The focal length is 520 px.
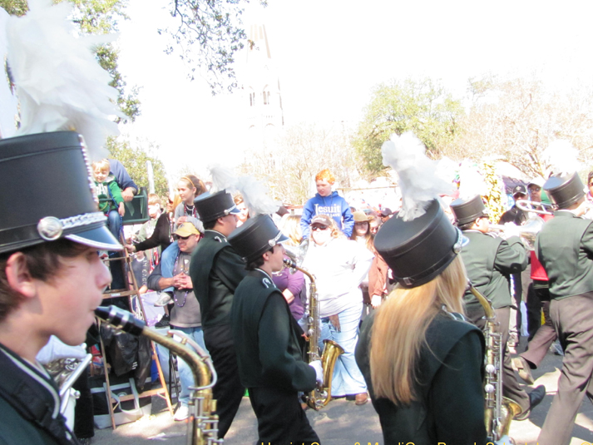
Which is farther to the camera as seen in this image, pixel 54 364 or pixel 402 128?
pixel 402 128

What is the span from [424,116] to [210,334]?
39.9 meters

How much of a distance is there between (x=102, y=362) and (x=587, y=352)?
467 cm

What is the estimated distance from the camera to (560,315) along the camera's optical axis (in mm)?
4411

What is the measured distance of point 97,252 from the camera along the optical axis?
4.91 ft

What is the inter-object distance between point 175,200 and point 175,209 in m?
0.14

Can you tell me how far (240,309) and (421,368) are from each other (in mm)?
1679

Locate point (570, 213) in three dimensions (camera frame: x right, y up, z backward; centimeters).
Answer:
(238, 8, -453)

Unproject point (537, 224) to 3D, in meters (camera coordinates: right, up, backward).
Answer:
(3.00, -0.02, -6.48)

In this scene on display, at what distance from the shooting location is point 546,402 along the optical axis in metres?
5.75

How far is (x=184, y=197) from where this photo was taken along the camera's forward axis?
20.7ft

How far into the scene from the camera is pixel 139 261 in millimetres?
10951

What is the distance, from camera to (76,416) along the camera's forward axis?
412 cm

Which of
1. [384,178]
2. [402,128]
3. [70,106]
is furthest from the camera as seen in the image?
[402,128]

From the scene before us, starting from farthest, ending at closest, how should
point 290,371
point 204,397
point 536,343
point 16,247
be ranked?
point 536,343
point 290,371
point 204,397
point 16,247

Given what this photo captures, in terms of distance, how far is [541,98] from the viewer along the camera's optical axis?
24.2m

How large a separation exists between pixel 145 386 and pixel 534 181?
700 centimetres

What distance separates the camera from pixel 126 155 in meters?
38.9

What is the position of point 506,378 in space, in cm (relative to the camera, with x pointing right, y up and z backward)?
(201, -149, -503)

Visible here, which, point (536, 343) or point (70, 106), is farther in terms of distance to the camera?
point (536, 343)

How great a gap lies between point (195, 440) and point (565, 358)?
11.0ft

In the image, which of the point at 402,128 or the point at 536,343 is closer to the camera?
the point at 536,343

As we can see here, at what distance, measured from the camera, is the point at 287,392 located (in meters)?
3.33
